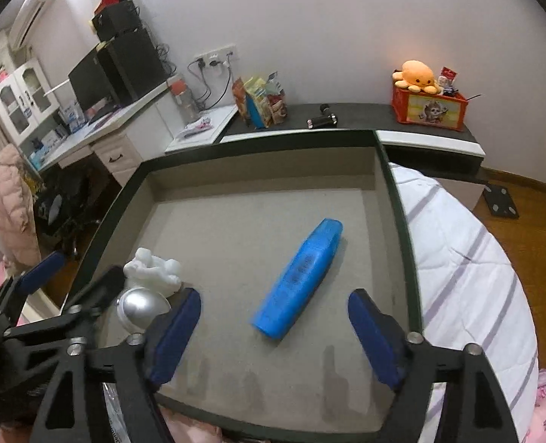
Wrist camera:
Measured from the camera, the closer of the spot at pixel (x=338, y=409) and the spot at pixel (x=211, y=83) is the spot at pixel (x=338, y=409).
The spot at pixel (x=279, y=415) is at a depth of 11 centimeters.
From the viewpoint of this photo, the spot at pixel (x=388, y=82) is 87 centimeters away.
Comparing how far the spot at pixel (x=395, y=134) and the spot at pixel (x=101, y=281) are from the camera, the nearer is the spot at pixel (x=101, y=281).
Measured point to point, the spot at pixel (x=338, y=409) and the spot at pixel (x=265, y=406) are 5 centimeters apart.
